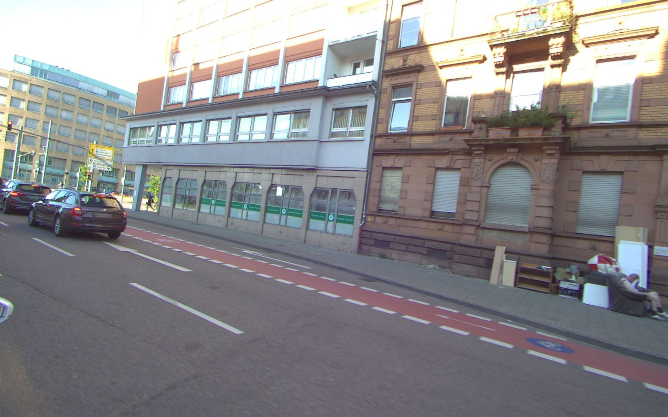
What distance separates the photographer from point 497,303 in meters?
9.13

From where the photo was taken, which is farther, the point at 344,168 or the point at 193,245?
the point at 344,168

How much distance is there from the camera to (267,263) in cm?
1161

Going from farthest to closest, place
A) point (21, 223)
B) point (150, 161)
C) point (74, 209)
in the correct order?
1. point (150, 161)
2. point (21, 223)
3. point (74, 209)

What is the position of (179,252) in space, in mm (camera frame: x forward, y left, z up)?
(11235, 5115, -1081)

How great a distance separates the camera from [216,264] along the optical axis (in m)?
9.84

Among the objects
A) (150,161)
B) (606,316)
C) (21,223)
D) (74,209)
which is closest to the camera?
(606,316)

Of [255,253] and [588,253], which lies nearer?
[588,253]

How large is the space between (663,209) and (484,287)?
19.0 feet

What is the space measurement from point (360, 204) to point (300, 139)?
5.29m

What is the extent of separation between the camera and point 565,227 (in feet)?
39.5

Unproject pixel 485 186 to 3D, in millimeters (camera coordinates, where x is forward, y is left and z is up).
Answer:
(12639, -5514, 1125)

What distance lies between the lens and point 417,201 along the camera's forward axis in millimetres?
15284

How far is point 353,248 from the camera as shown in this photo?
666 inches

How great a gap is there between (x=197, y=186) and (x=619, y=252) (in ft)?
79.2

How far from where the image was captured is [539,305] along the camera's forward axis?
9192mm

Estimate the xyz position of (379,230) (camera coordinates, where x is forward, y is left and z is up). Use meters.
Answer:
(16.12, -2.04, -0.60)

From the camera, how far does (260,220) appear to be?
20.8m

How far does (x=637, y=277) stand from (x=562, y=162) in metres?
4.52

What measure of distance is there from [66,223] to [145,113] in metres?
23.7

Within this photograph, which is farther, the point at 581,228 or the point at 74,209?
the point at 581,228

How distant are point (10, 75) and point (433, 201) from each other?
94.3 meters

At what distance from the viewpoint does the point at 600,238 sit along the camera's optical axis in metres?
11.4
